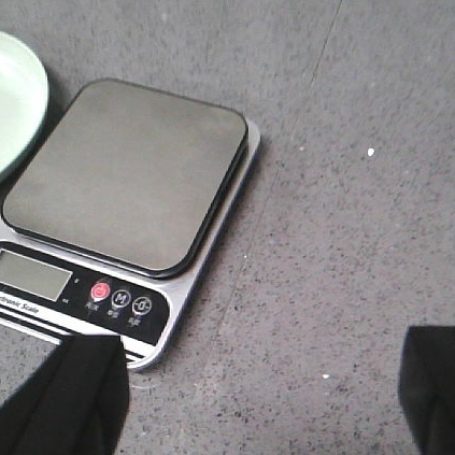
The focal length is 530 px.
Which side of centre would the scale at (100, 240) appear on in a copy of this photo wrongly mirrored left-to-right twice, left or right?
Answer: left
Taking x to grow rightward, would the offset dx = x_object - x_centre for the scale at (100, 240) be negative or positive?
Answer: negative
